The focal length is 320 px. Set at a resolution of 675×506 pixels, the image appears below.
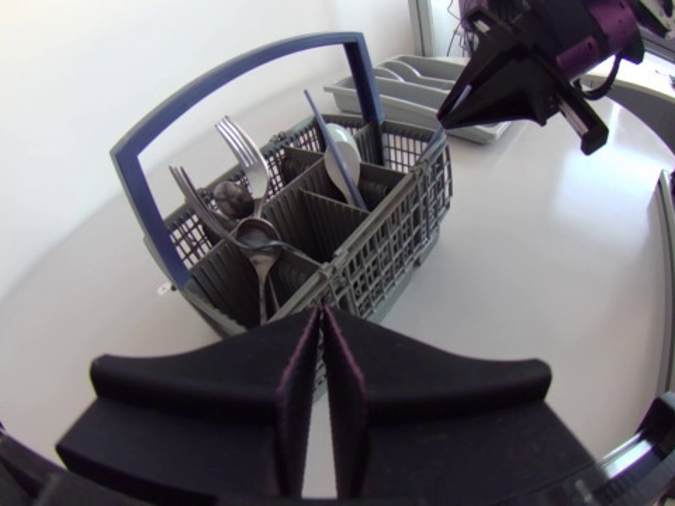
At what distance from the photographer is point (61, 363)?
0.278m

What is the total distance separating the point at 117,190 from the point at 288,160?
0.515 metres

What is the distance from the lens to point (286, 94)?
76.8 centimetres

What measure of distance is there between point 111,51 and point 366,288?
67.2 centimetres

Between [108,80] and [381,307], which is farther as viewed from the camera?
[108,80]

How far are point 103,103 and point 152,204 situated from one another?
22.49 inches

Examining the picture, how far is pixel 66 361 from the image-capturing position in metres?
0.279

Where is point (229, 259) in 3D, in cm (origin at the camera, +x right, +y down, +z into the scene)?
(-7.0, 0.5, 20.0)

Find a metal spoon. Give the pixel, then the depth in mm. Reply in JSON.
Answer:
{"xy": [258, 231], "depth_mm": 185}

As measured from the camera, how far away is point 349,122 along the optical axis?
29.4 cm

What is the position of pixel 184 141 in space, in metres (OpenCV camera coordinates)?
(-0.355, -0.257, 0.649)

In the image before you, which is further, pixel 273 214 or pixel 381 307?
pixel 381 307

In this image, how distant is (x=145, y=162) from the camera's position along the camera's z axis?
0.594 metres

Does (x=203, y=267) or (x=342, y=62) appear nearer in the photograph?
(x=203, y=267)

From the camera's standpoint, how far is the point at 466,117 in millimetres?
201

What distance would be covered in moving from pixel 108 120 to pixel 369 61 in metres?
0.572

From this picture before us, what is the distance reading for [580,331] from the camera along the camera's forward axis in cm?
21.6

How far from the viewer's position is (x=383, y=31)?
100.4 cm
